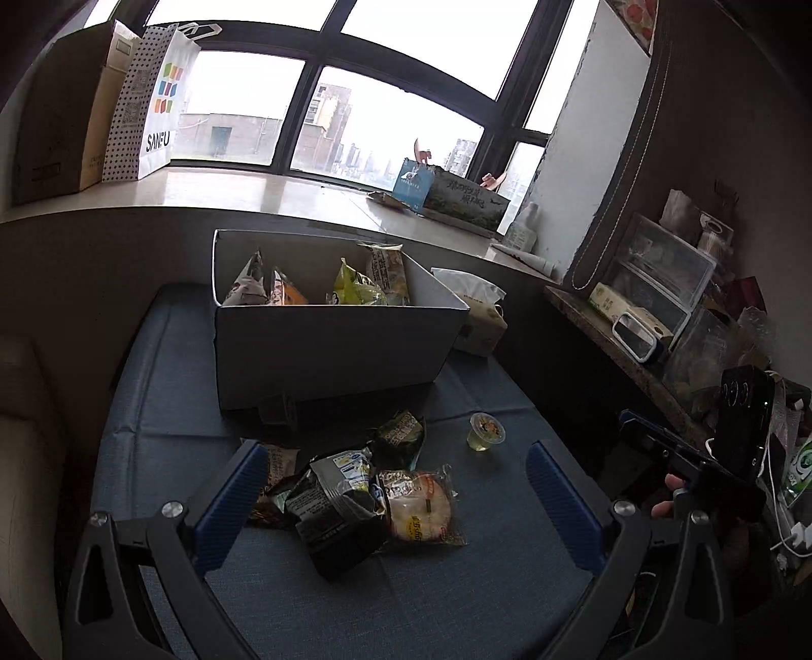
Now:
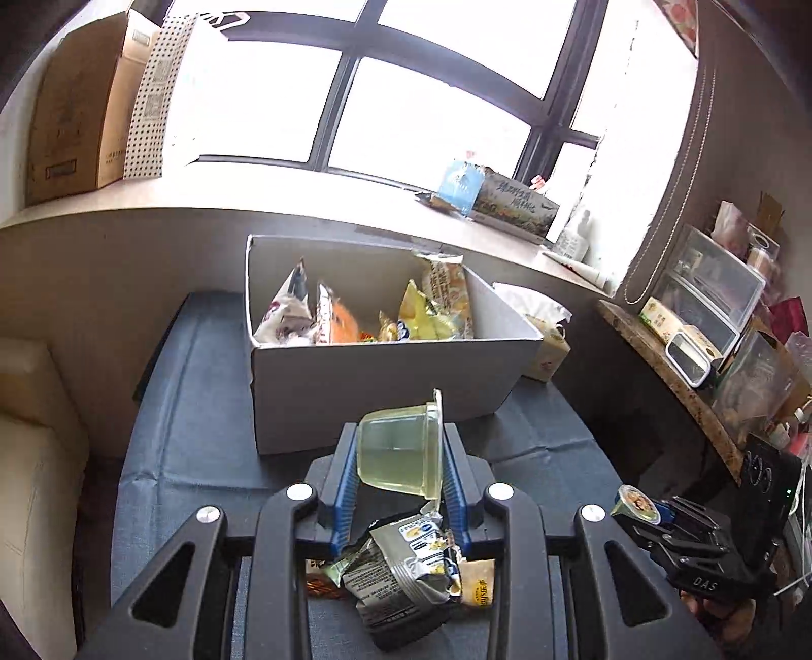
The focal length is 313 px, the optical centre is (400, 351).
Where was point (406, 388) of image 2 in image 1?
[343, 349]
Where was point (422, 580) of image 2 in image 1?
[348, 495]
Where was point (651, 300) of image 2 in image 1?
[599, 285]
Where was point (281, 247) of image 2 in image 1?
[243, 239]
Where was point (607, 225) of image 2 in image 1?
[555, 217]
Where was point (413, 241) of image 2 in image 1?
[359, 234]
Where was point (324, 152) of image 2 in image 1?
[286, 156]
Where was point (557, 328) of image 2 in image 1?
[495, 307]
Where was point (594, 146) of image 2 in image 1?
[544, 144]
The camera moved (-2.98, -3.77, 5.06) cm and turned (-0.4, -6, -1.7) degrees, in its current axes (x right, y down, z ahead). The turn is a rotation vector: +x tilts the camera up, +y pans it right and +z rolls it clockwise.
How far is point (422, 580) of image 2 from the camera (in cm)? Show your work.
In image 1: (348, 495)
Lens distortion: too large to triangulate
Depth by eye ~ 14.5 cm
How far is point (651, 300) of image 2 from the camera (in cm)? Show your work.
In image 1: (599, 285)
Lens distortion: too large to triangulate
Depth by eye ~ 63.8 cm
